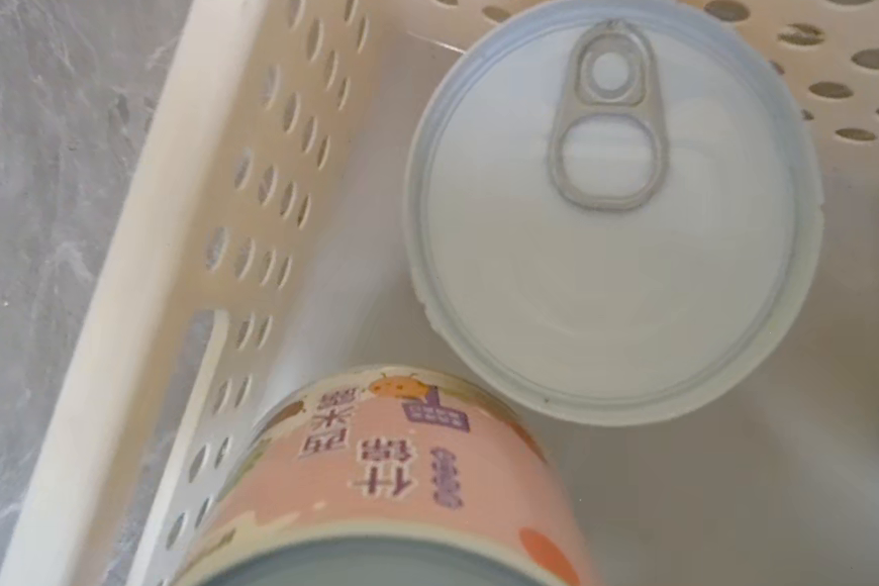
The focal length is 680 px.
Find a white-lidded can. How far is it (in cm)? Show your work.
Position in the image: (613, 168)
Endpoints: (405, 209), (819, 209)
Size in the image = 819 - 405 = 414 px
Physical size ≈ 7.8 cm
Depth = focal length * physical size / size in the image = 680 * 7.8 / 414 = 12.8 cm
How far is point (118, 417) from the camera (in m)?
0.124
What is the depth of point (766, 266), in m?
0.129
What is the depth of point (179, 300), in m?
0.129
